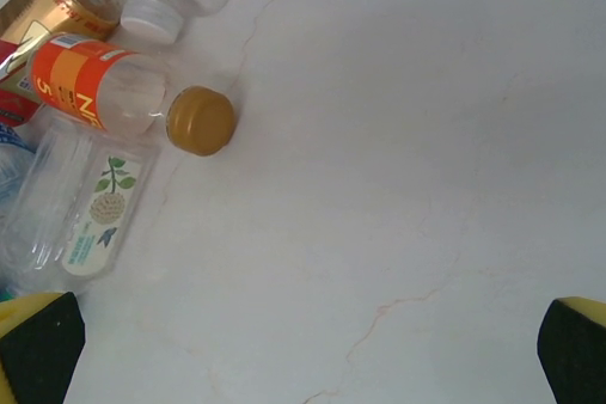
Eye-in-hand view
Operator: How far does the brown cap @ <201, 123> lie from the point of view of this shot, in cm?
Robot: 27.0 centimetres
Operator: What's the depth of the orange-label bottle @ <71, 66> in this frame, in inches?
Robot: 12.0 inches
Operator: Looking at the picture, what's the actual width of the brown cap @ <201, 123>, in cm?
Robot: 4.1 centimetres
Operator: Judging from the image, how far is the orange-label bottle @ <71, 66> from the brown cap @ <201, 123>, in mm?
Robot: 107 millimetres
